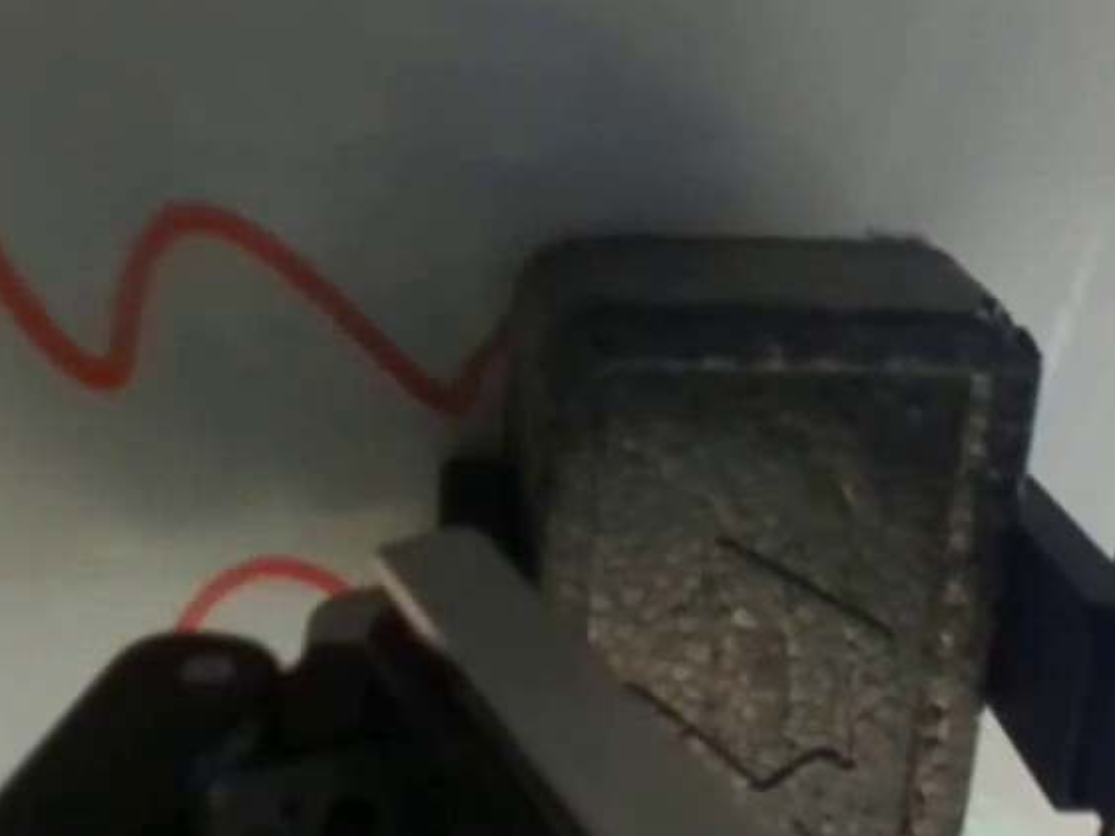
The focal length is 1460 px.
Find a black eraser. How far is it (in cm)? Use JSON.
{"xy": [781, 450], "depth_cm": 13.5}
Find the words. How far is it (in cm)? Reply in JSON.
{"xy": [102, 371], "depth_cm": 14.5}
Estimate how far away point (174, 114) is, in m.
0.14
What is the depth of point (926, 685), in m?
0.14
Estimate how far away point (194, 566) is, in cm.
15.7
